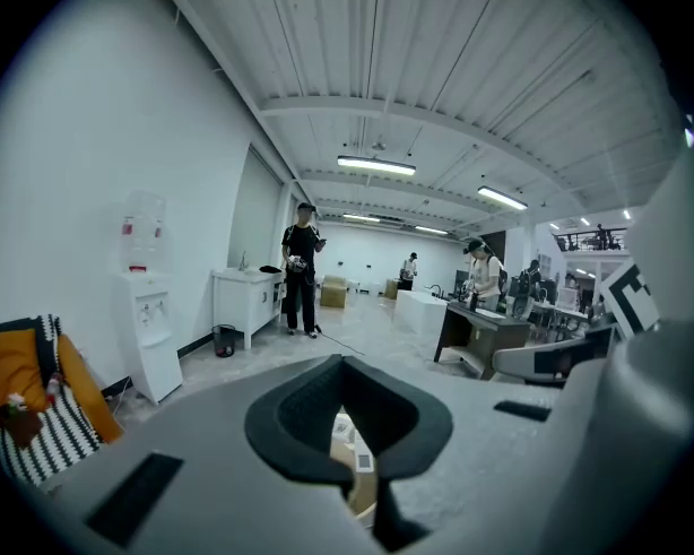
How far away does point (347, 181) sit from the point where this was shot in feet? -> Roughly 10.8 feet
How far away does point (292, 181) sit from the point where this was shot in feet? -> Roughly 10.7 feet
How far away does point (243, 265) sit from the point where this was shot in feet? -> Roughly 6.5 feet
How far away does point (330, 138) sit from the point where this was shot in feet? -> Roughly 7.1 feet
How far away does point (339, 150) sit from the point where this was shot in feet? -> Roughly 8.1 feet
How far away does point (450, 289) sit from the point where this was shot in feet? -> Roughly 17.7 feet
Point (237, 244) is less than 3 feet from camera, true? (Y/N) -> N
